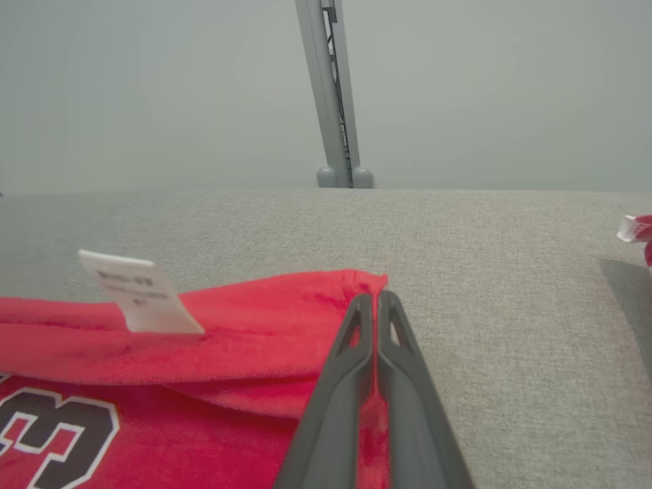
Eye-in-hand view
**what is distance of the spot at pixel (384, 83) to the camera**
approximately 54.6 centimetres

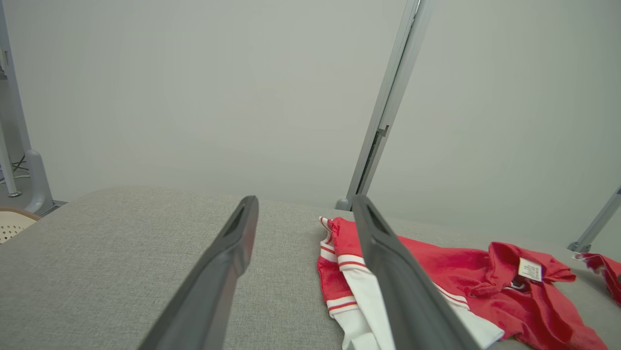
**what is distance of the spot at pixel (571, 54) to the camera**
approximately 65.0 centimetres

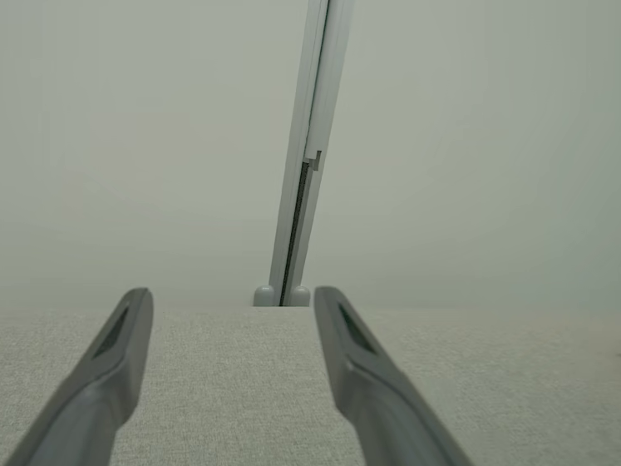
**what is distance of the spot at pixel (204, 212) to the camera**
approximately 69.8 centimetres

